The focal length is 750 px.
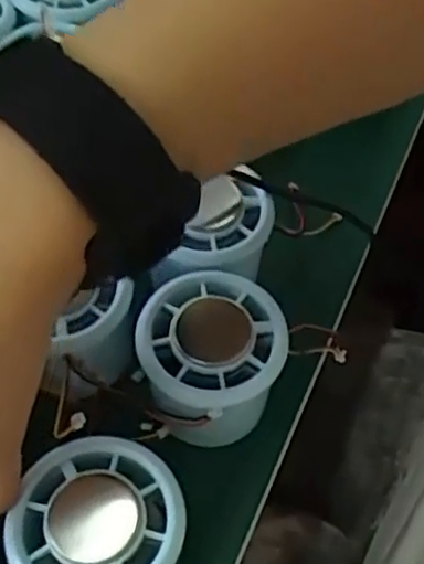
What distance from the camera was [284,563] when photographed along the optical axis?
18.07 inches

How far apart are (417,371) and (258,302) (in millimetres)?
256

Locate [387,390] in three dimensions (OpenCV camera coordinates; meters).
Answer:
(0.120, 0.074, 0.504)

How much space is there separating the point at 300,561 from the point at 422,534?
0.086 metres

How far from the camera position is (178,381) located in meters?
0.273

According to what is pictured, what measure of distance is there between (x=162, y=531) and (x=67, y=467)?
0.039 metres

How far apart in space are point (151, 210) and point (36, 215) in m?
0.031

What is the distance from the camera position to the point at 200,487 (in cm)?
31.4

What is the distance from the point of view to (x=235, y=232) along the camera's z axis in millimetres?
314

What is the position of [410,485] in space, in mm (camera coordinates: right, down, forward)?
(123, 126, 453)

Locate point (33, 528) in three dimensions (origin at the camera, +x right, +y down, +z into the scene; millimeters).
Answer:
(-58, 80, 243)

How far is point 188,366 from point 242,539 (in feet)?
0.284

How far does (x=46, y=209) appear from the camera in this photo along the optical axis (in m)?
0.167

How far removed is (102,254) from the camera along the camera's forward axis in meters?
0.190

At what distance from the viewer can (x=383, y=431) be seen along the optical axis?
488 millimetres

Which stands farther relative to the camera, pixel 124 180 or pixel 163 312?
pixel 163 312

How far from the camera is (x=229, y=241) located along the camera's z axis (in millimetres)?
313

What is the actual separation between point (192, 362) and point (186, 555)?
0.088 metres

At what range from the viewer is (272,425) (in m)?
0.326
